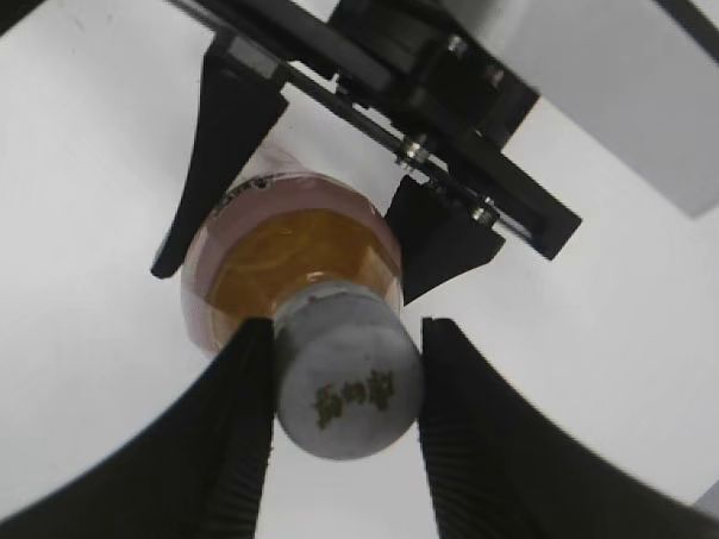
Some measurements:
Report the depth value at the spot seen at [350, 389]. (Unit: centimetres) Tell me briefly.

Maybe 10.6 cm.

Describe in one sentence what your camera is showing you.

A rounded grey object with dark marks sits between two dark fingers at the bottom, in front of a round brown object with a pale pinkish rim that lies between two black pieces of a mechanism, all against a pale surface.

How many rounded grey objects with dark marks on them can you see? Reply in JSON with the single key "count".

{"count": 1}

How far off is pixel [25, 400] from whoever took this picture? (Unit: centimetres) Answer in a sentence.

I'd estimate 29.9 cm.

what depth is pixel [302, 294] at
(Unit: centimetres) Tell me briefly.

Depth: 11.8 cm.

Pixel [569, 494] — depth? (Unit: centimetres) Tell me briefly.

About 6.5 cm.

